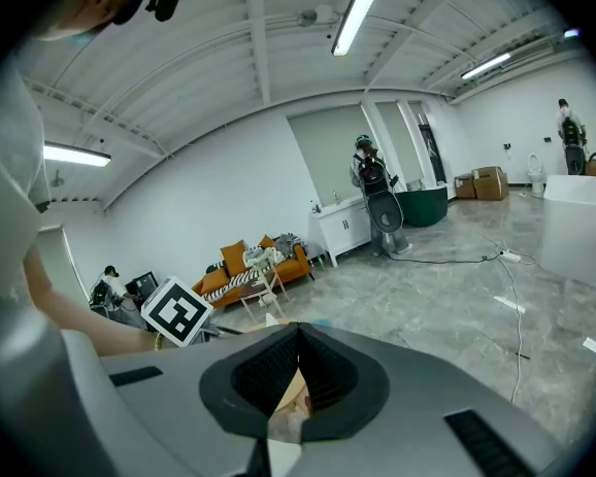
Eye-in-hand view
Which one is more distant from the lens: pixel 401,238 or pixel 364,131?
Pixel 364,131 sits farther back.
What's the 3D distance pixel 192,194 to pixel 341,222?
About 2.40 metres.
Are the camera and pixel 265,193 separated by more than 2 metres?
Yes
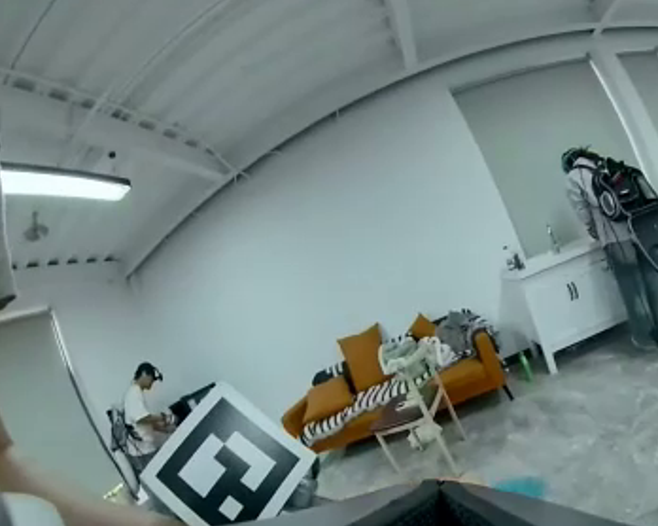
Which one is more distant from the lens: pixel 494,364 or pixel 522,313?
Pixel 522,313 sits farther back.
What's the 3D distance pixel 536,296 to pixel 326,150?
About 2.19 metres.
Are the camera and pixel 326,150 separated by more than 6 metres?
No
